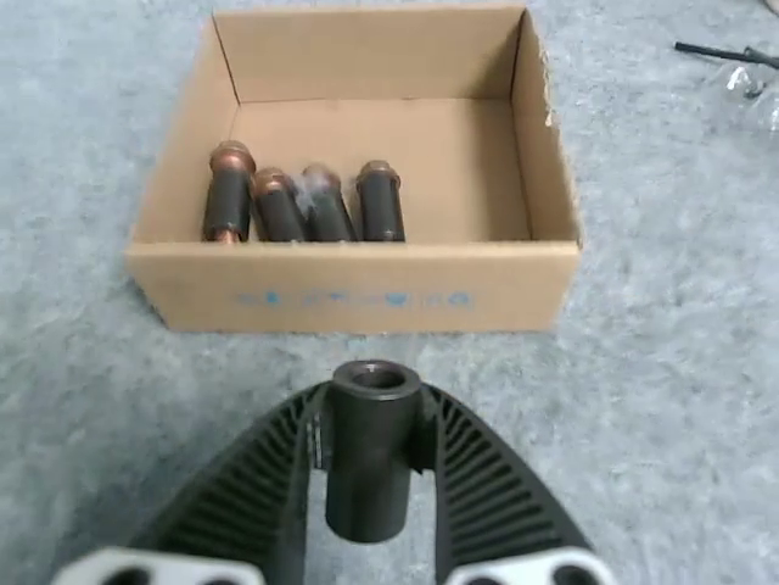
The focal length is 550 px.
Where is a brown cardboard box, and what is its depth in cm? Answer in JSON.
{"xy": [433, 90], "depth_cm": 29.4}
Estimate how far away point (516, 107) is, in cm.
27.7
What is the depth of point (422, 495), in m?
0.18
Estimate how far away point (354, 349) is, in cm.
21.3
